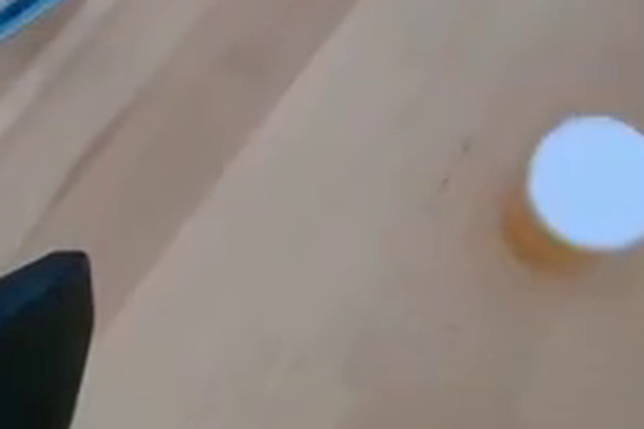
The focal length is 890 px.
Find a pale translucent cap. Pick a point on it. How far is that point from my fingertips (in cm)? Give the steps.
Where the fingertips would meet: at (401, 303), depth ≈ 11.0 cm
Pale translucent cap: at (595, 185), depth ≈ 29.2 cm
Forward = object depth − fingertip depth = 29.2 − 11.0 = 18.2 cm
Right of the fingertips ≈ 8.0 cm
Down from the fingertips ≈ -0.7 cm
Total distance = √(forward² + right² + down²) = √(18.2² + 8.0² + (-0.7)²) = 19.9 cm
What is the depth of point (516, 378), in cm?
34.0
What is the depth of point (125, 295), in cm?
35.0
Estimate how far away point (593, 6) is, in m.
0.379
